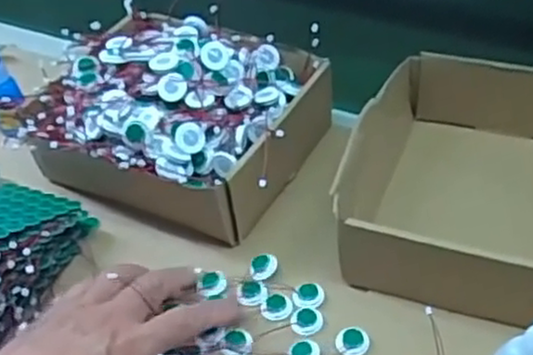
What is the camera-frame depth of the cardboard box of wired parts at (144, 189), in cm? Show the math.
Opposite edges: (43, 175), (331, 68)
Physical size across the line of sight ≈ 26.1 cm
Size in pixels = √((331 − 43)² + (175 − 68)²) = 307 px
Focal length ≈ 710 px
Depth = focal length × physical size ÷ size in pixels = 710 × 26.1 ÷ 307 = 60.4 cm
